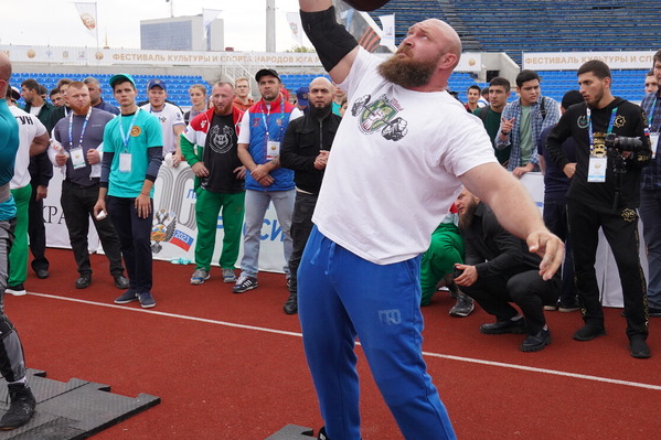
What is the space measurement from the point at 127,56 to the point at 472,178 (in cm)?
2604

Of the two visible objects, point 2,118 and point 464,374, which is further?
point 464,374

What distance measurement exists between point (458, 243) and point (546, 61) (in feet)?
72.5

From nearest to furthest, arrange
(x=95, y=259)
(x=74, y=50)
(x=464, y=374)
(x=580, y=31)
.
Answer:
1. (x=464, y=374)
2. (x=95, y=259)
3. (x=74, y=50)
4. (x=580, y=31)

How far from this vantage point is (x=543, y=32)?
126 feet

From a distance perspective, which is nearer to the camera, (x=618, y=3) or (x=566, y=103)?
(x=566, y=103)

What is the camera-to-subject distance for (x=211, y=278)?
8.27 metres

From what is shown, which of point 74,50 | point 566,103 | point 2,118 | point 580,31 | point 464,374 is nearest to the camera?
point 2,118

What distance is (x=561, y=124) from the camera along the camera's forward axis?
6293 mm

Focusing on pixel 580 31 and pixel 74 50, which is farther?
pixel 580 31

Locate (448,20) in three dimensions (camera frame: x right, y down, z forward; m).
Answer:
(5.81, -9.85, 37.18)

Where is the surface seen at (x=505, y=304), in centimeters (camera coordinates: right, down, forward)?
(140, 67, 614)

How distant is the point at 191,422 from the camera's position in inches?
172

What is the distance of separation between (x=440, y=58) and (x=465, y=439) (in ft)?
7.13

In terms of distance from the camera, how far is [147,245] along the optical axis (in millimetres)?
6916

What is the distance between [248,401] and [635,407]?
7.60ft

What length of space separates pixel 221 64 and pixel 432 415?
2705cm

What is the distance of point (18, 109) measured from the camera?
711 cm

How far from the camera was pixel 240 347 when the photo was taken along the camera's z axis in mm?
5765

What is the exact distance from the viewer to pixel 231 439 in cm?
416

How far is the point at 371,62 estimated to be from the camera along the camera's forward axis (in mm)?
3283

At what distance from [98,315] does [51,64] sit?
21734mm

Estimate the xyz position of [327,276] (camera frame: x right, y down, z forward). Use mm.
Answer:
(-14, 225, 3096)
